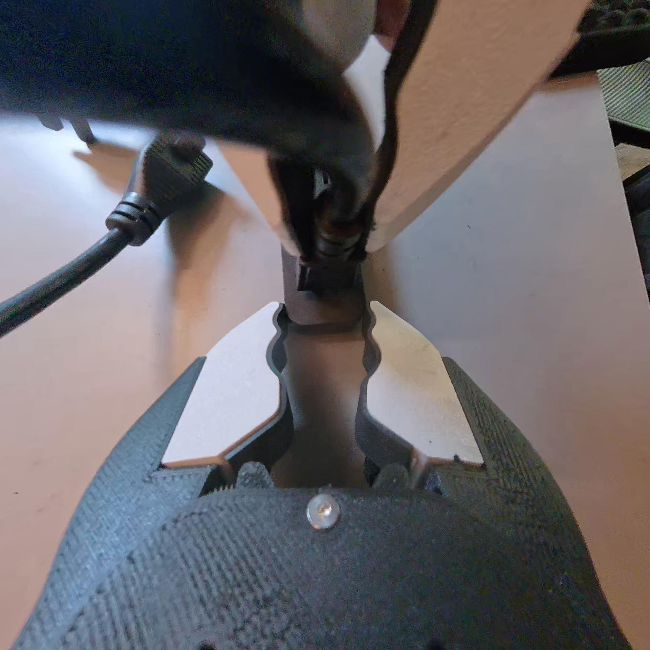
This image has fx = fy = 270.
The distance from the camera to the pale tabletop at pixel column 492, row 281 is 161 millimeters.
In this image, the depth of the dark grey rectangular power strip at pixel column 322, row 309 is roughly 126 millimeters.
The surface at column 220, row 281 is at a depth of 151 millimeters.
The surface at column 373, row 400 lies at roughly 77 millimeters from the camera.
